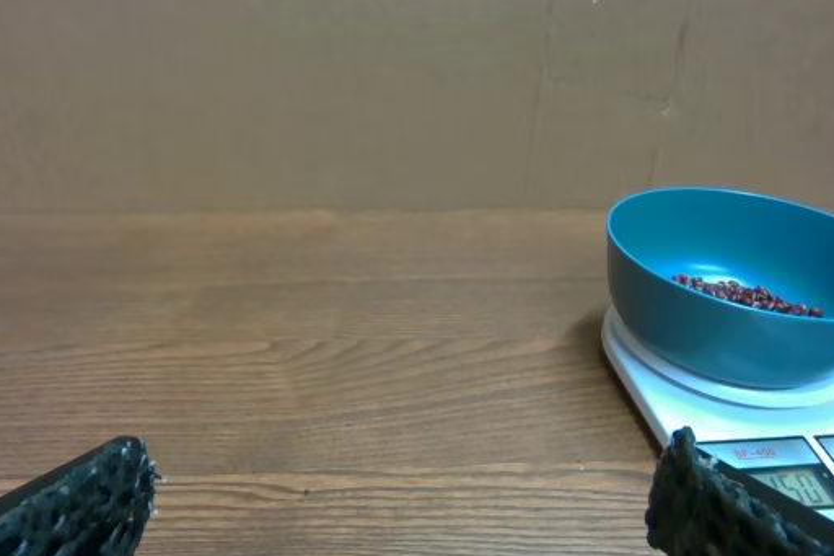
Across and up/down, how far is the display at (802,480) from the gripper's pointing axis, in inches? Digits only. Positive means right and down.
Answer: +7.9, +5.3
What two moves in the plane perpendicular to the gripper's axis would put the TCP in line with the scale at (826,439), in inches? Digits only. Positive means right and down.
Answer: +9.0, +5.2
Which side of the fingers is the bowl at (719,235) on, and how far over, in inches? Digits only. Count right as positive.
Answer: +9.0
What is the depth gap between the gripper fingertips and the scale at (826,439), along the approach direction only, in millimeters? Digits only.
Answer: 148
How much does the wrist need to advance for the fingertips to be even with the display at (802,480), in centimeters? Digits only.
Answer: 12.4
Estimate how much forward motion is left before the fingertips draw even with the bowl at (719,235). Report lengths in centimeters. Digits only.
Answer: 29.5
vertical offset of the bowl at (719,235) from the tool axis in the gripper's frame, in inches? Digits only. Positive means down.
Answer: +2.8
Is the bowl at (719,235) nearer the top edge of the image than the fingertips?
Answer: yes
